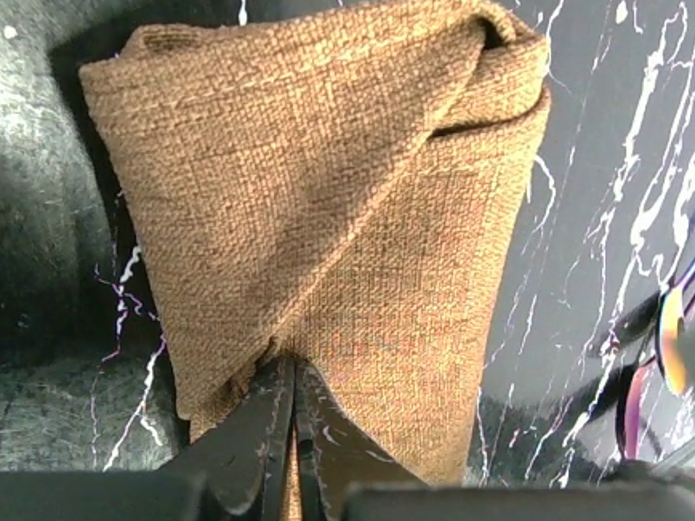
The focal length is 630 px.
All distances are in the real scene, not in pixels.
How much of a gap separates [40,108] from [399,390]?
4.12 inches

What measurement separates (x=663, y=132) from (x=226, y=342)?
0.715 ft

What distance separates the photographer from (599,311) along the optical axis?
0.28 meters

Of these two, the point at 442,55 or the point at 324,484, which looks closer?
the point at 324,484

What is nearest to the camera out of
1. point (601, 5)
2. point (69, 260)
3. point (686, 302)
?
point (69, 260)

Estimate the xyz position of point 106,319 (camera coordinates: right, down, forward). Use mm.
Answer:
(-49, 12, 122)

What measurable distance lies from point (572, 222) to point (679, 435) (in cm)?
28.5

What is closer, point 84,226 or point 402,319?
point 84,226

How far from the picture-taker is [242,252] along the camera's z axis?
0.12m

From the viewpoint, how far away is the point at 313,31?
11.0cm

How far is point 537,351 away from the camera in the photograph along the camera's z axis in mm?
256

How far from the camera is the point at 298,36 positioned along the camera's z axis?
0.359 feet

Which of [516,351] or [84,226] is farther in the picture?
[516,351]

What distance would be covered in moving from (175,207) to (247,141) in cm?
1.8

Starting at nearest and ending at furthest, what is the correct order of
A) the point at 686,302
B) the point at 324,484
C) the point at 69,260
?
the point at 324,484 → the point at 69,260 → the point at 686,302

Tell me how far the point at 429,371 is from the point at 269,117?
0.08 metres

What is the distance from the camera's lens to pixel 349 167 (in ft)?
0.40

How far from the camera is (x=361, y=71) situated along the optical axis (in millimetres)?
116

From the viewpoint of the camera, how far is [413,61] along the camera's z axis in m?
0.12

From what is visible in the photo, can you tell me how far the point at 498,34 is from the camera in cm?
13.0

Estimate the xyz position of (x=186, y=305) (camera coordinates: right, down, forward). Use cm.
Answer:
(-3.3, 0.9, 12.5)

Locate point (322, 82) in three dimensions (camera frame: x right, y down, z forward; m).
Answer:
(-0.005, -0.032, 0.114)

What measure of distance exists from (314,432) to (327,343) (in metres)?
0.05
